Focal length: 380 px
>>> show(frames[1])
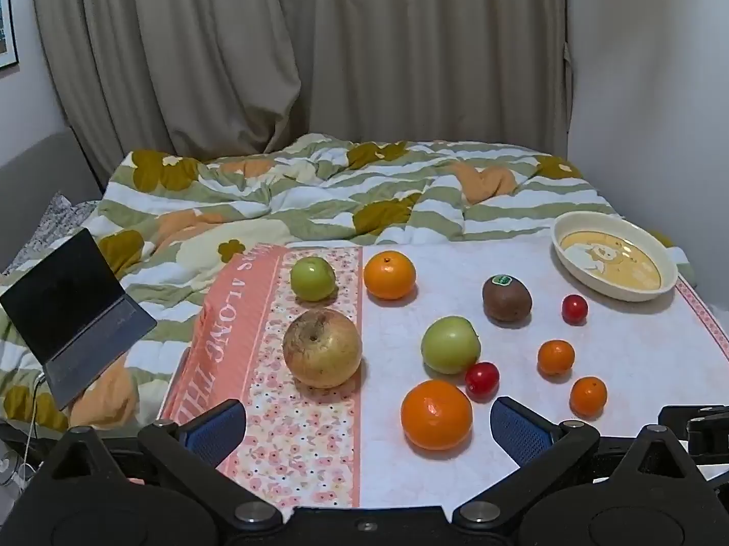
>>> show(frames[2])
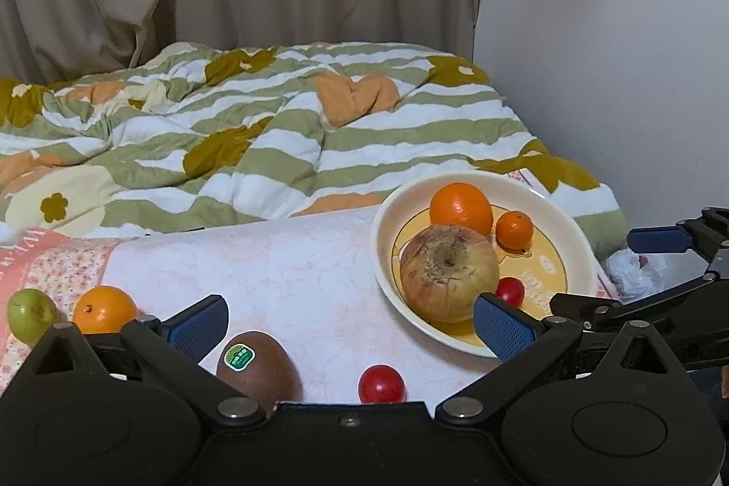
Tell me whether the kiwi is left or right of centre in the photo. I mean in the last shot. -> left
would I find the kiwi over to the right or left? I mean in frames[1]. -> right
